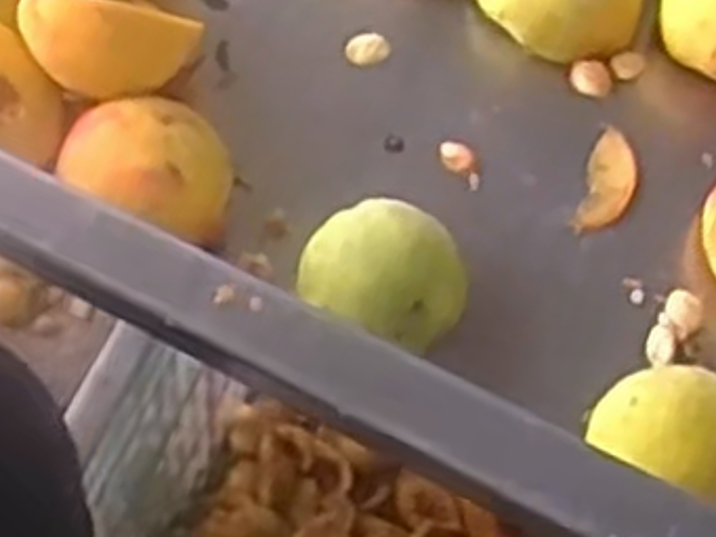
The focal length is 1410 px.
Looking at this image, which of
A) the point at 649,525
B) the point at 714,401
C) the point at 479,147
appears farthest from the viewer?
the point at 479,147

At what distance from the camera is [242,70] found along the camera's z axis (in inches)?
20.23

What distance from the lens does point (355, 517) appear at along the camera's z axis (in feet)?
2.60

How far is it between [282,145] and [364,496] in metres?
0.35

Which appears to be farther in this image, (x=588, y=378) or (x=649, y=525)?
(x=588, y=378)

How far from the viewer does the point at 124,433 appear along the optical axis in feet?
1.98

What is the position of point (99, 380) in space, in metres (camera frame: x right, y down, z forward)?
(-0.106, 0.046, 0.574)

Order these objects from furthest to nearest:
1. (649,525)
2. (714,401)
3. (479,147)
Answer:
(479,147) → (714,401) → (649,525)

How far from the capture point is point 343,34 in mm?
530

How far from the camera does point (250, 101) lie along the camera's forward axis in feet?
1.67

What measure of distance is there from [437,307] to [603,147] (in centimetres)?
10.2

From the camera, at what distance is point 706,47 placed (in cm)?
51.6

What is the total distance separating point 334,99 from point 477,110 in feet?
0.17

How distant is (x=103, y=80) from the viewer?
468 mm

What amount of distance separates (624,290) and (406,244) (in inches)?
3.31

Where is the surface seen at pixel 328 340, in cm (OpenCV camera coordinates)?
(-0.9, 2.1, 41.2)

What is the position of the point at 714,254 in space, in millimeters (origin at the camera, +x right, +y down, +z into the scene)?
(117, -5, 480)

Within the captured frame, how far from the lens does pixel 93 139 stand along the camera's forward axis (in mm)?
460

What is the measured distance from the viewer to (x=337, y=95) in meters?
0.52

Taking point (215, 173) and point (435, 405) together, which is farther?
point (215, 173)

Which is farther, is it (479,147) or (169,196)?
(479,147)

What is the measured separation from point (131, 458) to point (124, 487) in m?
0.02

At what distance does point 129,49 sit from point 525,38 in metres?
0.15
